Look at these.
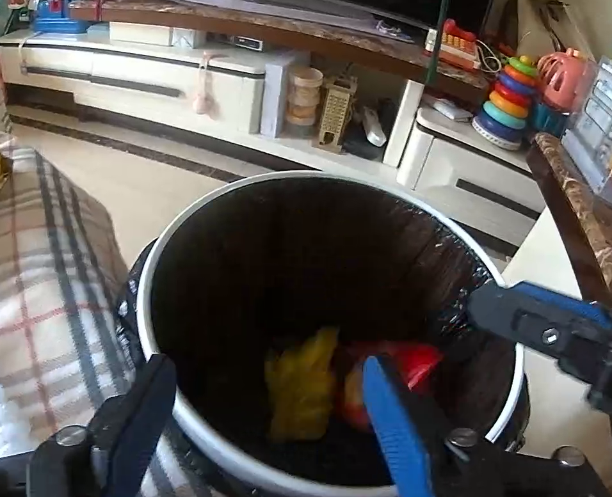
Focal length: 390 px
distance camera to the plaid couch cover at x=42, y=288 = 17cm.
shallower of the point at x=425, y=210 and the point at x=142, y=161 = The point at x=425, y=210.
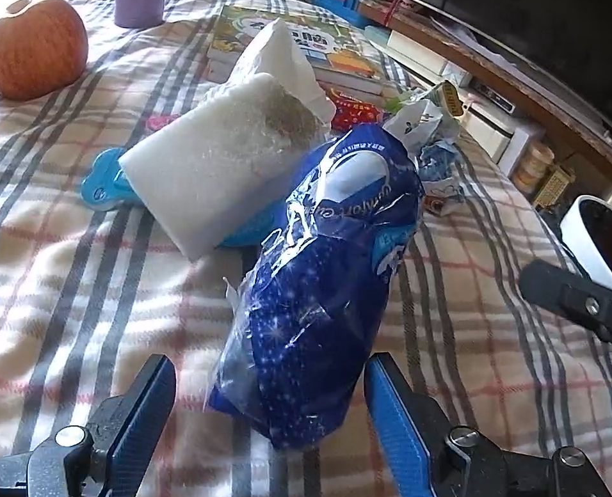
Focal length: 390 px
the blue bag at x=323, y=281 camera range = 12cm.
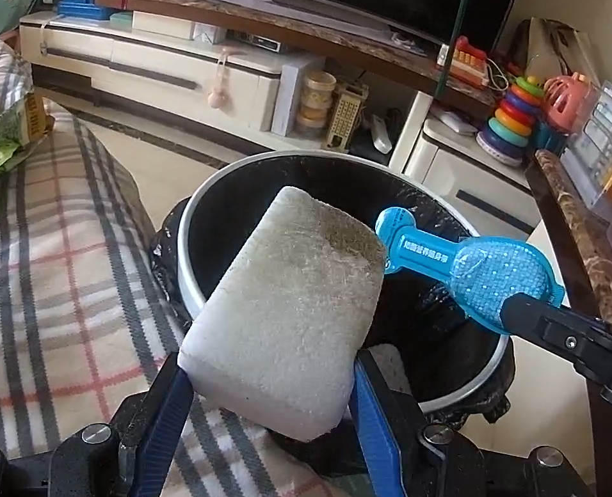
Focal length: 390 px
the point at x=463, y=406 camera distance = 17cm.
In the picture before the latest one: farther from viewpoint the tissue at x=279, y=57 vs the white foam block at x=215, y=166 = The tissue.
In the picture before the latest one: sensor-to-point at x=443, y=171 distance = 23cm.
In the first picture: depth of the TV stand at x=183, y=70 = 100cm.
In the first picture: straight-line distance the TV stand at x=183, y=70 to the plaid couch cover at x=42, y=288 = 99cm.
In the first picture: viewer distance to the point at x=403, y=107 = 98cm.
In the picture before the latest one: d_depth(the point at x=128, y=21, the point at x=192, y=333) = 23cm.
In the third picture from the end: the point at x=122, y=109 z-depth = 113cm.
